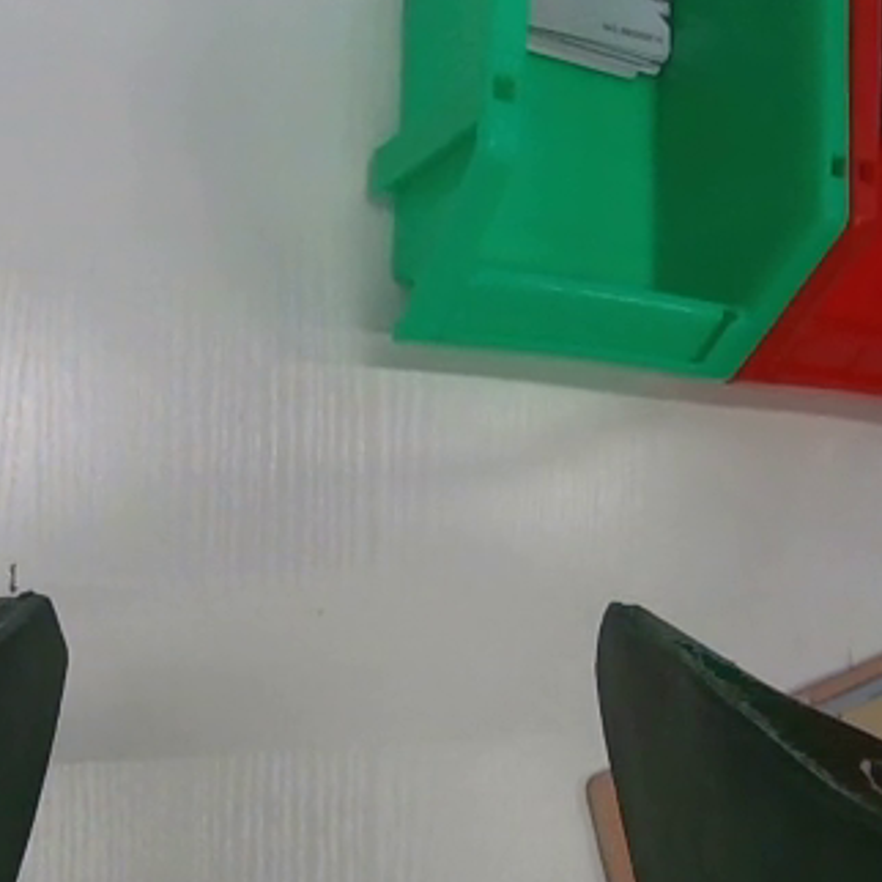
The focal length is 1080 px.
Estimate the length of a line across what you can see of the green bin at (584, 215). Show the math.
Physical span ≈ 13.0 cm
Opposite edges: (404, 100), (848, 104)
Span in pixels = √((848 - 404)² + (104 - 100)²) = 444 px
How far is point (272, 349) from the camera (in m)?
0.323
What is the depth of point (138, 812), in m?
0.303
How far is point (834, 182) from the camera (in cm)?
30.8
